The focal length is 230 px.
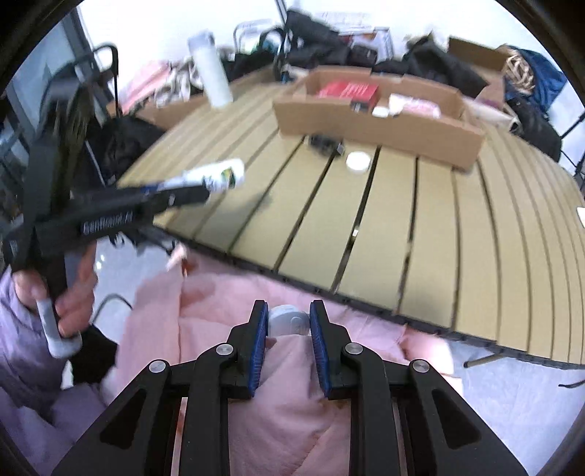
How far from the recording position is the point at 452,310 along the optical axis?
0.556ft

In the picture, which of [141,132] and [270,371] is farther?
[141,132]

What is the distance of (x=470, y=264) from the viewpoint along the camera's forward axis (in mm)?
187

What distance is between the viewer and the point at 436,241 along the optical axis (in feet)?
0.689

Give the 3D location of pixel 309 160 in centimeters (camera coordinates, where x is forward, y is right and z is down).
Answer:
(31.1, 3.2, -12.8)

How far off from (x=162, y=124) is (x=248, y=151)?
806 millimetres

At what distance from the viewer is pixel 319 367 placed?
8.0 cm

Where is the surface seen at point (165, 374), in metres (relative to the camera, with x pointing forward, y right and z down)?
(0.061, -0.043, 0.044)

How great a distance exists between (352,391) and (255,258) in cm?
18.9

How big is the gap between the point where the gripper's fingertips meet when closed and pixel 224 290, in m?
0.091

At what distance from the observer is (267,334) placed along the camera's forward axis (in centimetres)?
10.6

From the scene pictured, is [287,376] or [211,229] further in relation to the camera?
[211,229]

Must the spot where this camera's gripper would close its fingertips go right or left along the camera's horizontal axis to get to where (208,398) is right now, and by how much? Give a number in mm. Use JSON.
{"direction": "left", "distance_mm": 25}

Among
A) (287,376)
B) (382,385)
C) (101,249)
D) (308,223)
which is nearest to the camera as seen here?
(382,385)

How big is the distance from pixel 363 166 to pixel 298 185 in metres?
0.094

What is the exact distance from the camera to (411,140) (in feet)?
0.848

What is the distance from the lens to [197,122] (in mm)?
491

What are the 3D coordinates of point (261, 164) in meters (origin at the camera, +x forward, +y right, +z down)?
(0.326, -0.040, -0.127)

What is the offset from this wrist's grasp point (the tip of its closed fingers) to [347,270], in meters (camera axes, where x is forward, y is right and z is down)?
(0.084, 0.057, -0.014)

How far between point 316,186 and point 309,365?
0.772ft

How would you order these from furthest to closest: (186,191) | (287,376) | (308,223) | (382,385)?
(308,223), (186,191), (287,376), (382,385)

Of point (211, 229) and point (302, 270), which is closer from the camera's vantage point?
point (302, 270)

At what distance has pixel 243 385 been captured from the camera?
6.5 cm

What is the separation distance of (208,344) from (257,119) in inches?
17.12

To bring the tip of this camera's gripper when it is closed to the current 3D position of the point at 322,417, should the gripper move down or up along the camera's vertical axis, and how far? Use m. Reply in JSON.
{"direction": "down", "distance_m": 0.032}

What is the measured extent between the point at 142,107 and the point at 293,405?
4.836 feet

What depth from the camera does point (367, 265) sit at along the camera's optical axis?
0.697 ft
